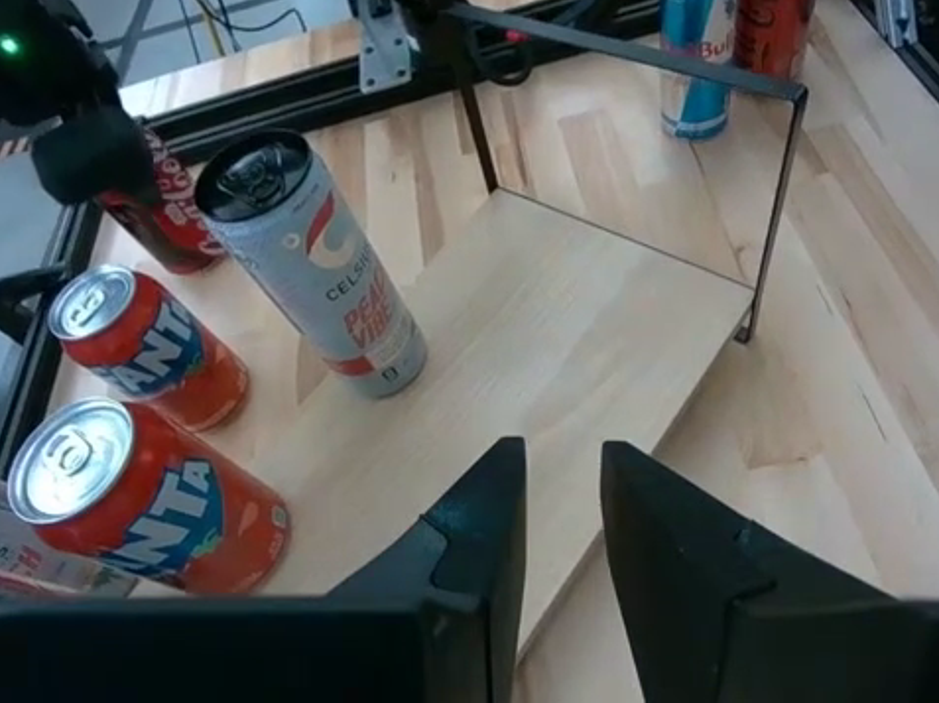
**If the red can located at (130, 495) and the tall can located at (278, 217) were packed in a box in reverse order from how the photo shows them, which side would the tall can located at (278, 217) be on, left or right?**
Left.

**Scanning the image right to left, which of the red can located at (130, 495) or the tall can located at (278, 217) would the arm reach last?**
The red can.

**Would the camera flash's light be weaker by the time it reached the red can located at (130, 495) than at the blue-tab can located at (689, 111)?**
No.

**If a robot cleared objects in order of distance from the camera, farthest first, would the blue-tab can located at (689, 111) be cleared before the red can located at (130, 495)?**
Yes.

**Looking at a transparency of this image from its reverse side, is the blue-tab can located at (689, 111) to the left or right?**
Left.

